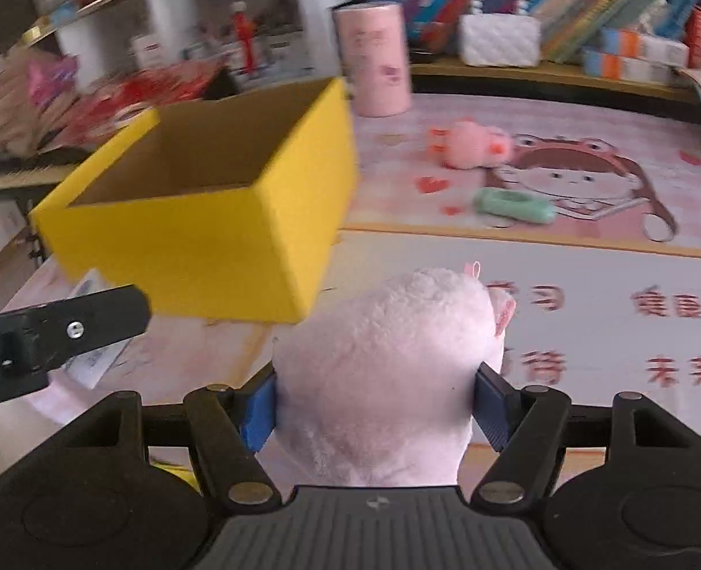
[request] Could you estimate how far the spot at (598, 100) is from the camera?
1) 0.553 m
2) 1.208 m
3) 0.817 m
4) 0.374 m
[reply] 1
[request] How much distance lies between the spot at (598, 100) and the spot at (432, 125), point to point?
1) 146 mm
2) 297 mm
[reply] 2
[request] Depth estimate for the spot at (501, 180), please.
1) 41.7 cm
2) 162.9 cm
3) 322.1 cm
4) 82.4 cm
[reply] 1
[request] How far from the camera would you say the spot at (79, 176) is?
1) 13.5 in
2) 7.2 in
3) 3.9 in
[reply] 1
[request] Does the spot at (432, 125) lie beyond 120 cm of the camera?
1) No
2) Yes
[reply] 1
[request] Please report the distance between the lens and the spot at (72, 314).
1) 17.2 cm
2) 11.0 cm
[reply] 2
